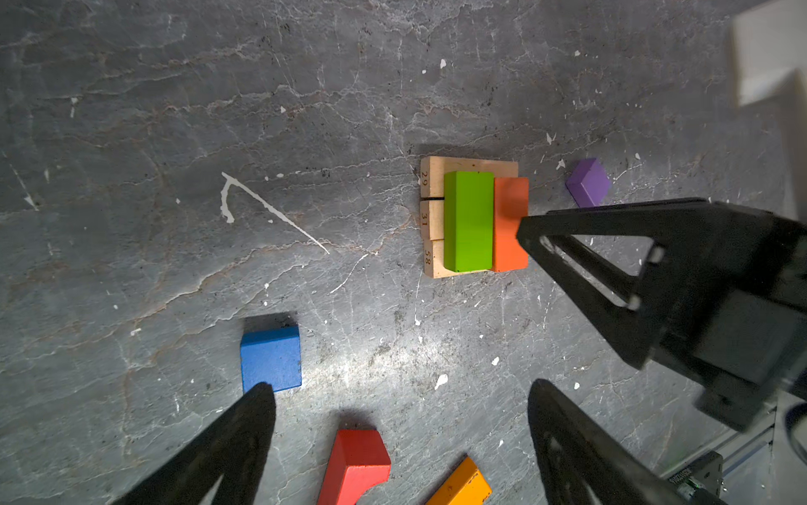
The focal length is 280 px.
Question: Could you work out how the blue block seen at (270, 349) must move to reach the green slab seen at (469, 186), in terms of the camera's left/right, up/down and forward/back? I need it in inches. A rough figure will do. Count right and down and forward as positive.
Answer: [5, -3, 1]

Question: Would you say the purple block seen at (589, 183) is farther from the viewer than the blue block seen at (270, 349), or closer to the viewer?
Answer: farther

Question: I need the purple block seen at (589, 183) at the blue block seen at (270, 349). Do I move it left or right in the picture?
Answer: left

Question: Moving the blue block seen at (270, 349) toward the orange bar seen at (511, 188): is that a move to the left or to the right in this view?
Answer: right

